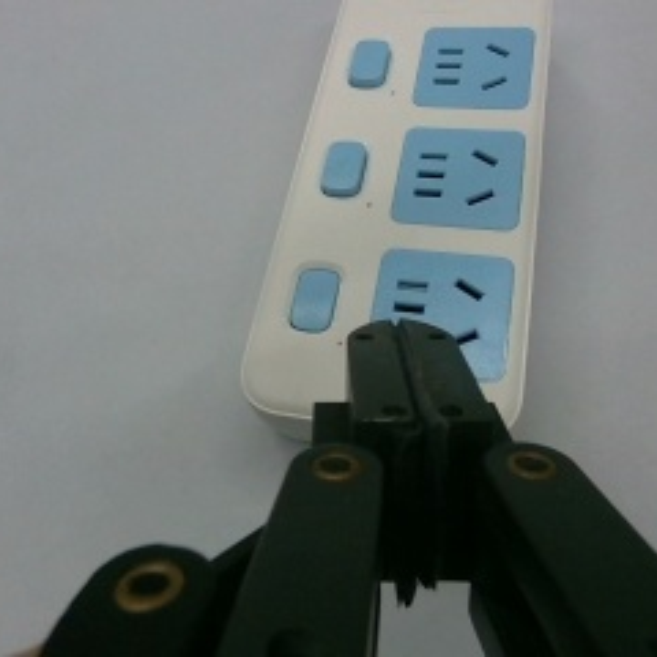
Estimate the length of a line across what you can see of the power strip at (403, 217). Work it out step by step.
True size: about 7.0 cm
Edges: (285, 208), (536, 228)
Apparent size = sqrt((536 - 285)^2 + (228 - 208)^2) = 252 px
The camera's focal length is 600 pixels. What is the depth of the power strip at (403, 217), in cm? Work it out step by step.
Distance = focal length * true size / apparent size = 600 * 7.0 / 252 = 16.7 cm
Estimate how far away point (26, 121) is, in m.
0.25
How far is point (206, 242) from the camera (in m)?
0.21
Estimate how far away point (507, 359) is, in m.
0.14
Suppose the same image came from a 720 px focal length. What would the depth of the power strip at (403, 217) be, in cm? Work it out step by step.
Distance = focal length * true size / apparent size = 720 * 7.0 / 252 = 20.0 cm
